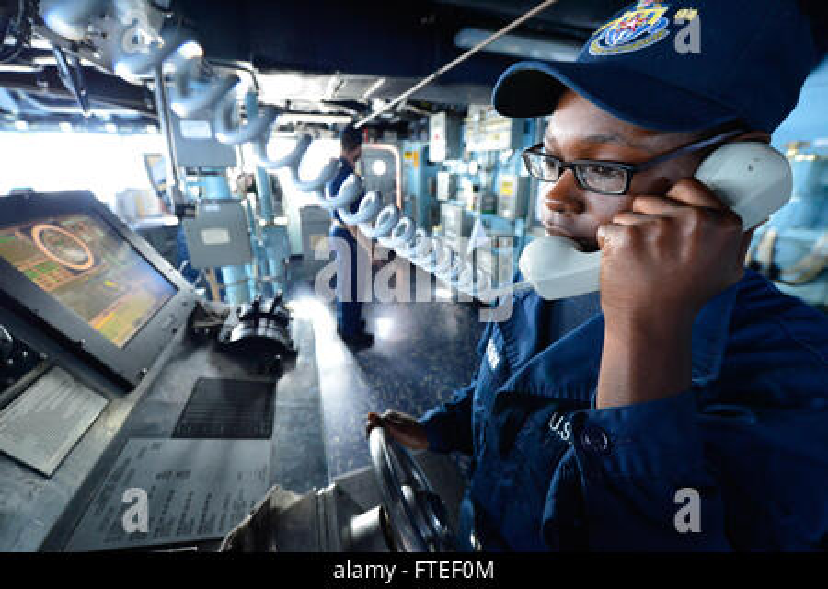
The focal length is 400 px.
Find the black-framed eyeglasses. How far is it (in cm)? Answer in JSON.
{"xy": [606, 170], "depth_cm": 32.4}
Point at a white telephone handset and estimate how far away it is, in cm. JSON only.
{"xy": [718, 172], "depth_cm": 29.3}
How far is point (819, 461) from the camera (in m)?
0.263
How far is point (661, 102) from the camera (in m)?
0.300
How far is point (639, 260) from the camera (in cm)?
26.9
